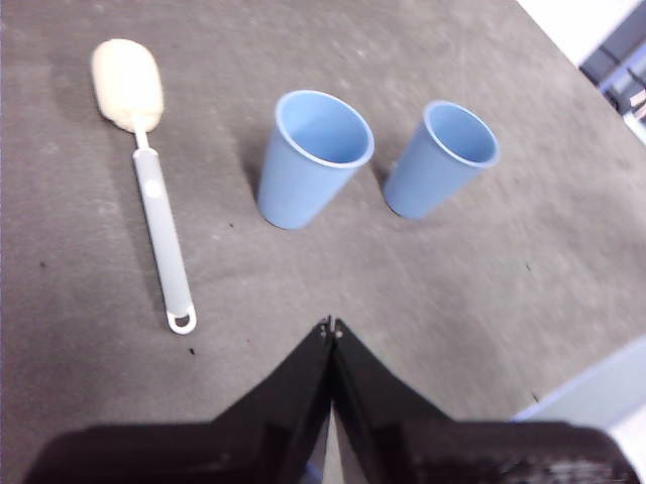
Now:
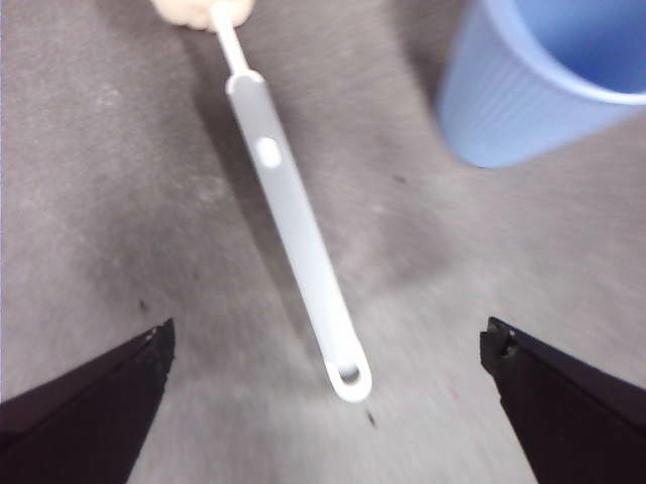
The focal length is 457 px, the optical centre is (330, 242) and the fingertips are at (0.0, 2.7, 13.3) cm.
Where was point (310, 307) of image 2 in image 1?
[162, 276]
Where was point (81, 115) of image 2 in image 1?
[29, 155]
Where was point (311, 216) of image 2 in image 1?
[173, 229]
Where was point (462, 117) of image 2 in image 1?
[267, 189]
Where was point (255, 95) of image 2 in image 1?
[151, 159]
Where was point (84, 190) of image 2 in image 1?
[18, 193]
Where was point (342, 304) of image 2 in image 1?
[185, 278]
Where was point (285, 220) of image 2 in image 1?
[155, 226]
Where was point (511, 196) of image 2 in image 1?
[294, 243]
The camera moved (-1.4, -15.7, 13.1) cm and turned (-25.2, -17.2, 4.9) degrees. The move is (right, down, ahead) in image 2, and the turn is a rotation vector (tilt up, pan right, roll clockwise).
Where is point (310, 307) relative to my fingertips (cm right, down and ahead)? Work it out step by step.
Match in image 1: (162, 276)
Lens distortion: small
Without the rotation = (162, 276) rotated by (25.2, 17.2, -4.9) degrees = (297, 79)
Shift in y = 79 - 307 = -228 px
Pixels from centre = 79 - 242 = -163 px
Depth = (focal length * move down - pixels from centre * move ahead) / shift = (457 * (-15.7) - (-163) * 13.1) / (-228) = (-7174.9 - (-2135.3)) / (-228) = -5039.6 / (-228) = 22.1 cm
Right of the camera = (x - centre x) * depth / focal length = (310 - 330) * 22.1 / 457 = -1.0 cm
Down from the camera = (y - centre y) * depth / focal length = (307 - 242) * 22.1 / 457 = 3.1 cm
From the fingertips = (right, down, depth) - fingertips = (-1.0, 3.1, 22.1) - (0.0, 2.7, 13.3) = (-1.0, 0.4, 8.8) cm
Is that point where the fingertips would close? no
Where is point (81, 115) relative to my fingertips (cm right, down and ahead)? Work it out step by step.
Match in image 1: (29, 155)
Lens distortion: small
Without the rotation = (29, 155) rotated by (25.2, 17.2, -4.9) degrees = (150, -33)
Shift in y = -33 - 115 = -148 px
Pixels from centre = -33 - 242 = -275 px
Depth = (focal length * move down - pixels from centre * move ahead) / shift = (457 * (-15.7) - (-275) * 13.1) / (-148) = (-7174.9 - (-3602.5)) / (-148) = -3572.4 / (-148) = 24.1 cm
Right of the camera = (x - centre x) * depth / focal length = (81 - 330) * 24.1 / 457 = -13.1 cm
Down from the camera = (y - centre y) * depth / focal length = (115 - 242) * 24.1 / 457 = -6.7 cm
From the fingertips = (right, down, depth) - fingertips = (-13.1, -6.7, 24.1) - (0.0, 2.7, 13.3) = (-13.1, -9.4, 10.8) cm
Is that point where the fingertips would close? no
